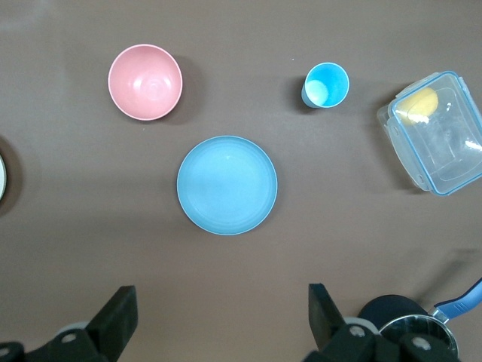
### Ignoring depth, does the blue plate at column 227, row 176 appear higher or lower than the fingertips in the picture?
higher

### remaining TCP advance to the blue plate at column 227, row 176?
0.439 metres

